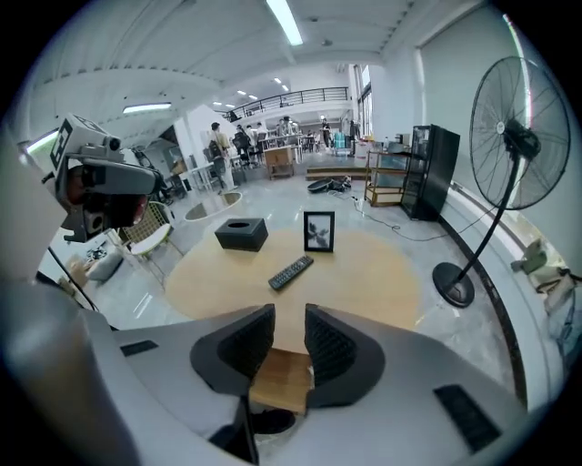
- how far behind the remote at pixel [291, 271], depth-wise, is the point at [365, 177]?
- 2.18 m.
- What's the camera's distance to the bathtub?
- Not in this picture.
